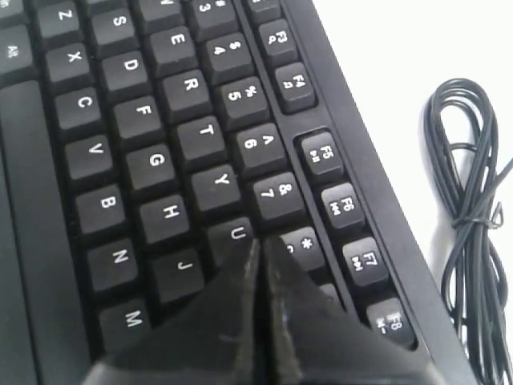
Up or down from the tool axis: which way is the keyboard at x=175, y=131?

up

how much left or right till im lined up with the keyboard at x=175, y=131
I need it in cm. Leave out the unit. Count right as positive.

-2.9

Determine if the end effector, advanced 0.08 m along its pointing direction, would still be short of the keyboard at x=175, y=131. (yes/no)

No.

